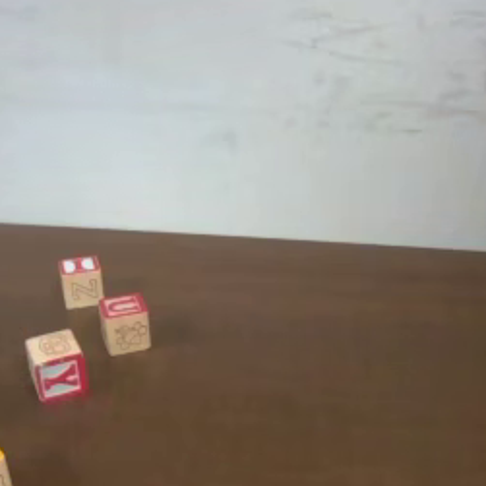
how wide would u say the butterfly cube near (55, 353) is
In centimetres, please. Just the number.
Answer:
3.2
